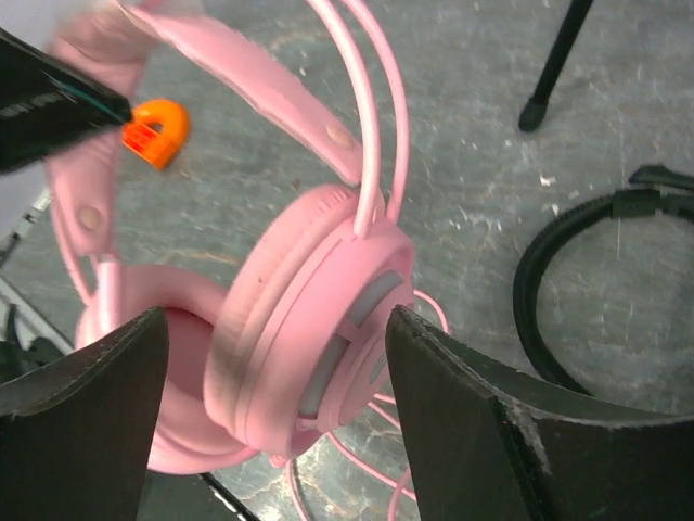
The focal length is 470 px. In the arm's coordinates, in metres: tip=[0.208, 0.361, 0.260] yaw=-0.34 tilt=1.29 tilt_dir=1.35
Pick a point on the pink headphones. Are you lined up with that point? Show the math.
Pink headphones: pixel (275, 377)
Where the gripper would land if it went straight down: (276, 314)
Offset right in the image ≈ -0.002 m
Offset up in the image ≈ -0.019 m
Image right, in the arm's axes = (cos(yaw), sin(yaw)) = (cos(-0.34), sin(-0.34)) = (0.943, -0.333)
Image up, in the arm's axes = (-sin(yaw), cos(yaw)) = (0.333, 0.943)
Move = offset right · image right + offset up · image up = -0.002 · (0.943, -0.333) + (-0.019) · (0.333, 0.943) = (-0.008, -0.017) m
Target = tip + move = (0.208, 0.361) + (-0.008, -0.017) = (0.200, 0.344) m
Distance to move = √((-0.008)² + (-0.017)²) = 0.019 m
Lined up (within 0.02 m)? 0.019 < 0.02, so yes
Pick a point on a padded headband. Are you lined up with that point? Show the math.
Padded headband: pixel (103, 42)
Where the gripper would land if it went straight down: (276, 314)
Offset right in the image ≈ -0.074 m
Offset up in the image ≈ 0.125 m
Image right, in the arm's axes = (cos(yaw), sin(yaw)) = (cos(-0.34), sin(-0.34)) = (0.943, -0.333)
Image up, in the arm's axes = (-sin(yaw), cos(yaw)) = (0.333, 0.943)
Move = offset right · image right + offset up · image up = -0.074 · (0.943, -0.333) + 0.125 · (0.333, 0.943) = (-0.028, 0.143) m
Target = tip + move = (0.208, 0.361) + (-0.028, 0.143) = (0.180, 0.504) m
Distance to move = √((-0.028)² + 0.143²) = 0.146 m
Lined up (within 0.02 m)? 0.146 ≥ 0.02, so no
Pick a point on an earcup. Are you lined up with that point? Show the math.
Earcup: pixel (196, 447)
Where the gripper would land if it went straight down: (276, 314)
Offset right in the image ≈ -0.045 m
Offset up in the image ≈ -0.039 m
Image right, in the arm's axes = (cos(yaw), sin(yaw)) = (cos(-0.34), sin(-0.34)) = (0.943, -0.333)
Image up, in the arm's axes = (-sin(yaw), cos(yaw)) = (0.333, 0.943)
Move = offset right · image right + offset up · image up = -0.045 · (0.943, -0.333) + (-0.039) · (0.333, 0.943) = (-0.055, -0.022) m
Target = tip + move = (0.208, 0.361) + (-0.055, -0.022) = (0.153, 0.339) m
Distance to move = √((-0.055)² + (-0.022)²) = 0.059 m
Lined up (within 0.02 m)? 0.059 ≥ 0.02, so no
